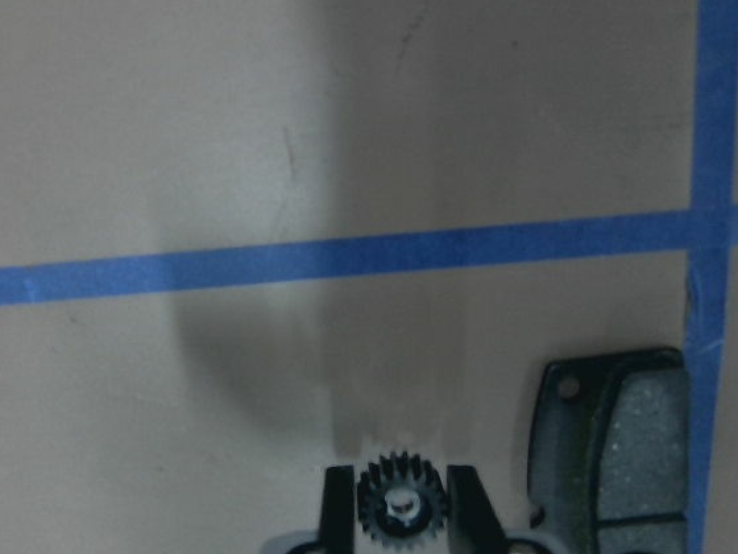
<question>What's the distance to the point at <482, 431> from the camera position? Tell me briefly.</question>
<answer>The point at <482, 431> lies at roughly 6.6in from the camera.</answer>
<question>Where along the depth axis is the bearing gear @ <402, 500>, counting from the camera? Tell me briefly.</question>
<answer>The distance between the lens and the bearing gear @ <402, 500> is 5.9in.</answer>
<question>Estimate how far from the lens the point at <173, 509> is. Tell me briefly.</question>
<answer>The camera sees the point at <173, 509> at a depth of 6.8in.</answer>
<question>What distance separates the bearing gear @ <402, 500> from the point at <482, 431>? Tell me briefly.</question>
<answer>A string stretched from the bearing gear @ <402, 500> to the point at <482, 431> would measure 1.2in.</answer>
